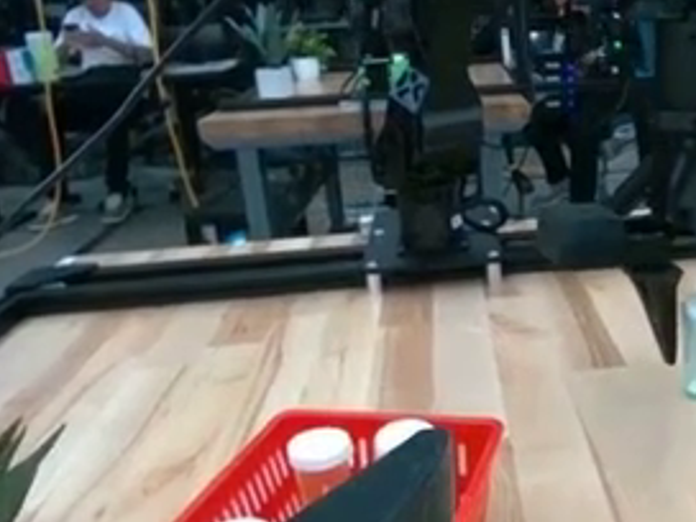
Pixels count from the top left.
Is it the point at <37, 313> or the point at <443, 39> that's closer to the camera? point at <443, 39>
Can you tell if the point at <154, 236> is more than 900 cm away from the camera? no
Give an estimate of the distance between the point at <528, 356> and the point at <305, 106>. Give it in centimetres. 170.5
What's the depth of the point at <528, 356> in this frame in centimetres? 57.8
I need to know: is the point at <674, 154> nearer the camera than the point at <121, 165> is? yes
